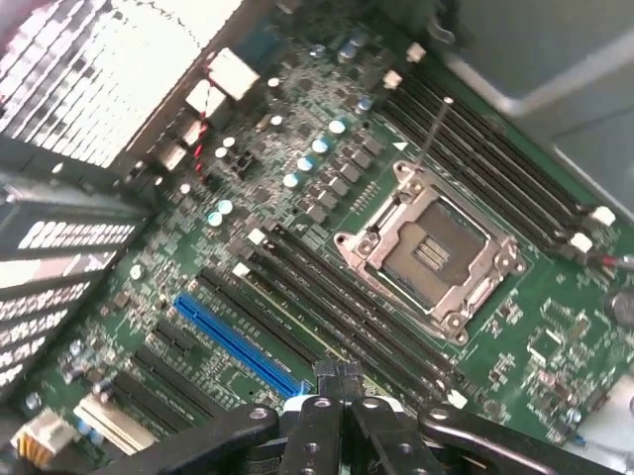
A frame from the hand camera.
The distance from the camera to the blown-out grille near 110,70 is 242 millimeters.
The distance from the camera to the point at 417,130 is 228 millimeters.
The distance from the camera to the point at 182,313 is 224 millimeters.
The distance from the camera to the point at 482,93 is 231 millimeters.
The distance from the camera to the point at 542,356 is 239 millimeters.
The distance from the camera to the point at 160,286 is 232 millimeters.
